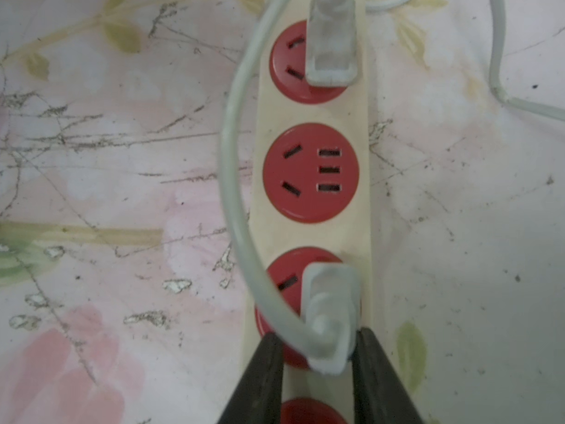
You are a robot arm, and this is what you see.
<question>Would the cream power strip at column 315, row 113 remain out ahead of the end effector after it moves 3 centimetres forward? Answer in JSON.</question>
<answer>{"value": true}</answer>
